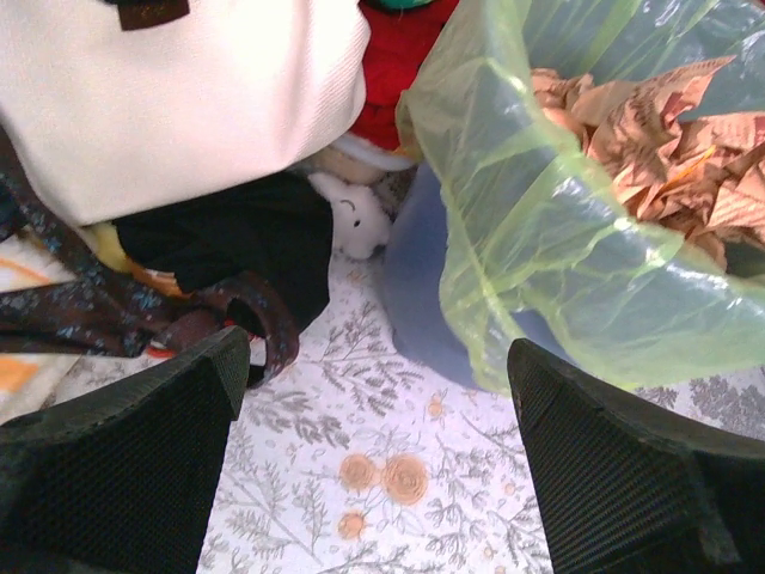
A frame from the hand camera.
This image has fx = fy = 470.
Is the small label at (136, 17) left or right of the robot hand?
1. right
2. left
2. left
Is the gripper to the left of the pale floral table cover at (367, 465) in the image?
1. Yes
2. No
2. No
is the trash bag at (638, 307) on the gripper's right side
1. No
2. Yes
2. Yes
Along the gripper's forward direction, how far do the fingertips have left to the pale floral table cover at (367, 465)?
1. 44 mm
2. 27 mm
1. 44 mm
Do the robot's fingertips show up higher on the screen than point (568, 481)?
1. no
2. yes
2. yes
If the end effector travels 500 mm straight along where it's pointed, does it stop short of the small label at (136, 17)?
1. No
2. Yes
1. No
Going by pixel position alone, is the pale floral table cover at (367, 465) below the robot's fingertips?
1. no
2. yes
2. yes
